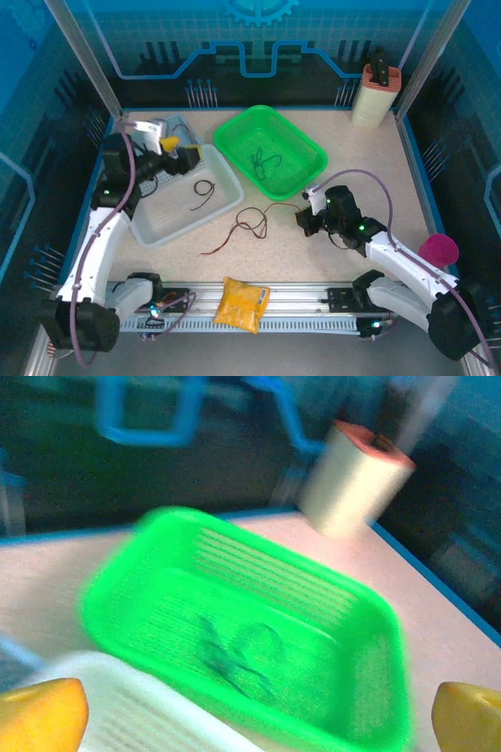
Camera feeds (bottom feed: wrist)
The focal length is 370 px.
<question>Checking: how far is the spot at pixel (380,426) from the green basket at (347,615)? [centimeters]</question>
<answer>36.4 cm.</answer>
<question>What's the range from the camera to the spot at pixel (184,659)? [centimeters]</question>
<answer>46.0 cm.</answer>
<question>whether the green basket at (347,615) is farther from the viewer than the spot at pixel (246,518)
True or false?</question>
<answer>False.</answer>
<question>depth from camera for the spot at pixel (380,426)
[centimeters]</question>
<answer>67.1 cm.</answer>
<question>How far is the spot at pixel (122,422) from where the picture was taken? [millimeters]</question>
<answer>504 mm.</answer>
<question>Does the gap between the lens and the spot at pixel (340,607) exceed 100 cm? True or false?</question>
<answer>False.</answer>
